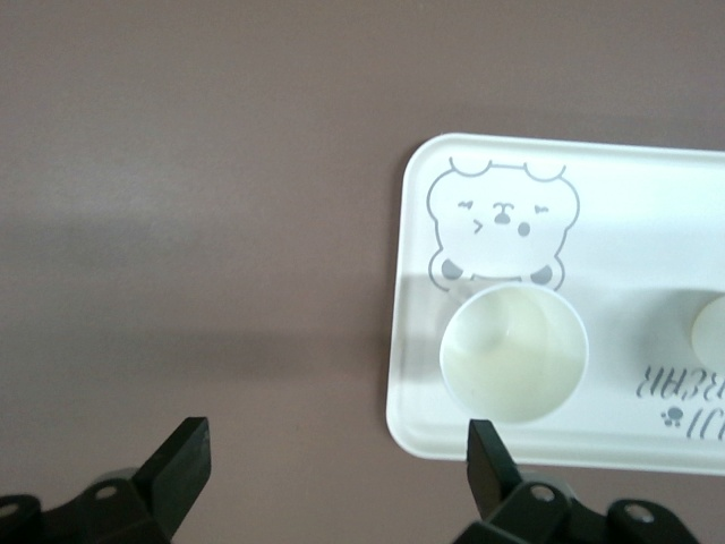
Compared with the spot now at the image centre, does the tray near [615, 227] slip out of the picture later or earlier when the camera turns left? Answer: earlier
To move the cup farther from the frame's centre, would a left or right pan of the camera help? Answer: left
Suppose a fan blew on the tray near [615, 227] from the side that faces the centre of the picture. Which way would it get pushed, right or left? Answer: right
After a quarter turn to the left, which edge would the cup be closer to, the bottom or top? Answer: top
